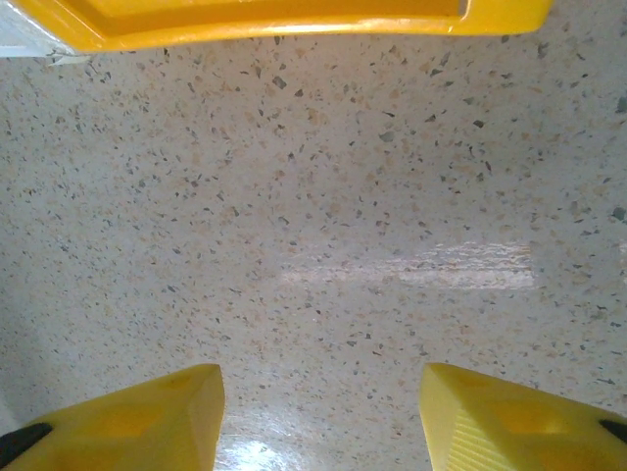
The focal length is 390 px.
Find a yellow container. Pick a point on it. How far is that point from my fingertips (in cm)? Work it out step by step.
Where the fingertips would meet: pixel (320, 382), depth ~ 9.3 cm
Yellow container: pixel (92, 25), depth ~ 9.7 cm
Forward = object depth - fingertip depth = 9.7 - 9.3 = 0.4 cm
Right of the fingertips ~ -5.8 cm
Down from the fingertips ~ -8.9 cm
Distance = sqrt(forward**2 + right**2 + down**2) = sqrt(0.4**2 + (-5.8)**2 + (-8.9)**2) = 10.6 cm
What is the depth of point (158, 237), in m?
0.18
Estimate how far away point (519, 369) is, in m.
0.15
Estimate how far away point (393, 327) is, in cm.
16.2
